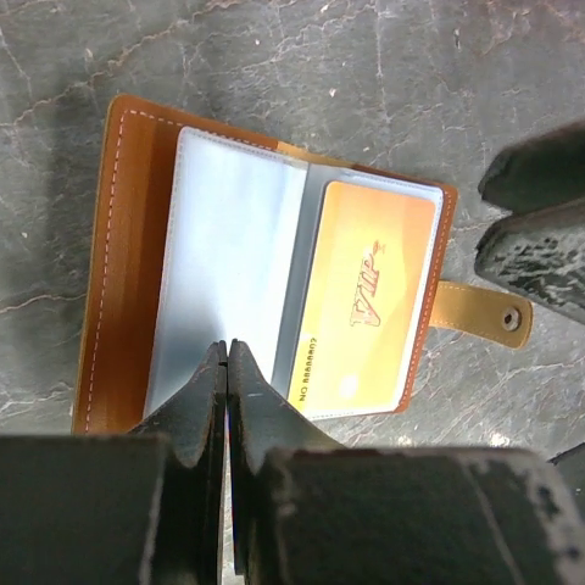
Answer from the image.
Operator: At what distance from the camera does the orange-gold credit card appear?
[A] 3.9 inches [B] 12.4 inches [C] 22.2 inches [D] 6.9 inches
Robot: [D]
Operator: What is the length of the orange-gold credit card at its widest or tallest, whichever is longer?
[A] 6.9 inches [B] 3.5 inches
Robot: [B]
